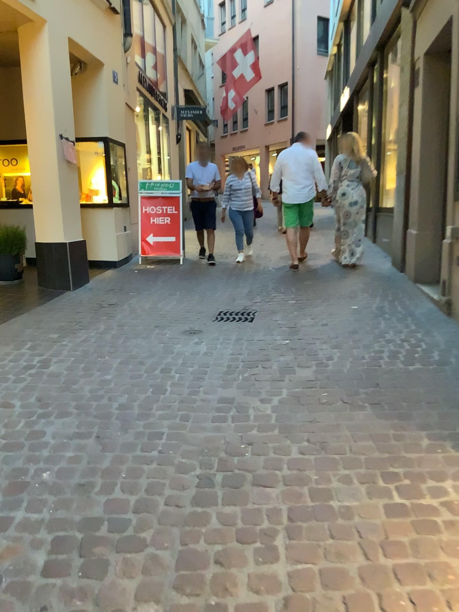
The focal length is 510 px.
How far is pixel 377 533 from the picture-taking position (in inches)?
69.8

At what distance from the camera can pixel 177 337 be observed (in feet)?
13.4

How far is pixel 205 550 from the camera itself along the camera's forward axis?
1.75 meters

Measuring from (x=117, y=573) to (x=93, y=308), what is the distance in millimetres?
3510

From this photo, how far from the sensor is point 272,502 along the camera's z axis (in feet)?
6.50

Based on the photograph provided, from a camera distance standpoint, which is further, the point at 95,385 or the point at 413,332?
the point at 413,332

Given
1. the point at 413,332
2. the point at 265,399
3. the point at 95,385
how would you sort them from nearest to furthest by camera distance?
the point at 265,399
the point at 95,385
the point at 413,332

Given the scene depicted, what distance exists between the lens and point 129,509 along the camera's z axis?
77.6 inches

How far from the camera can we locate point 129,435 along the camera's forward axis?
8.32 feet

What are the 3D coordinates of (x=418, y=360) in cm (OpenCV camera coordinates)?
(125, 41, 333)

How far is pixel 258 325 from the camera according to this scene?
4348mm

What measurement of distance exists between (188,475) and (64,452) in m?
0.63

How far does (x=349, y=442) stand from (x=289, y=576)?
2.89 ft

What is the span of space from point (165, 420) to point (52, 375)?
99 centimetres

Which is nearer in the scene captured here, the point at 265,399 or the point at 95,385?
the point at 265,399

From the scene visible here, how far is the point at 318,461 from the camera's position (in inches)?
88.3

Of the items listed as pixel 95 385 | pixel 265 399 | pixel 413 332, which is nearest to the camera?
pixel 265 399

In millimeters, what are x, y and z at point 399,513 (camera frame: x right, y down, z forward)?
(628, 789, 1863)

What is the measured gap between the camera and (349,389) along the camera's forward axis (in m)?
2.96

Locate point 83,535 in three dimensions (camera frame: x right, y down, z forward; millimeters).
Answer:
(-522, 852, 1827)

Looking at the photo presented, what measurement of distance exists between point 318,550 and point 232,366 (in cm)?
179

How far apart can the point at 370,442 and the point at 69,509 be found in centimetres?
135
